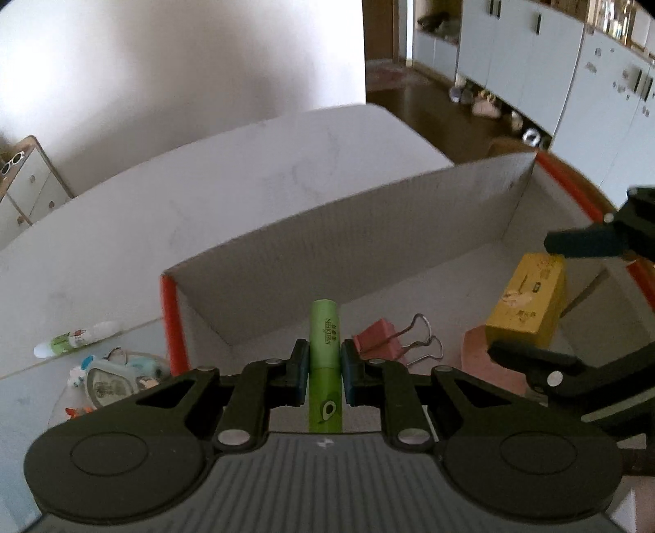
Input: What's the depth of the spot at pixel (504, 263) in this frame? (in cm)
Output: 24.7 cm.
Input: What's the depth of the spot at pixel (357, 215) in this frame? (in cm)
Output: 17.3 cm.
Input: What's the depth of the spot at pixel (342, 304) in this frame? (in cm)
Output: 24.1 cm.
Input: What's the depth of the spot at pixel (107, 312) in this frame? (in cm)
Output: 26.0 cm.
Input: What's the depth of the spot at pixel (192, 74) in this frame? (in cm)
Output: 79.1 cm.
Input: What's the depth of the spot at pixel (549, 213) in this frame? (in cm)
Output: 19.1 cm.
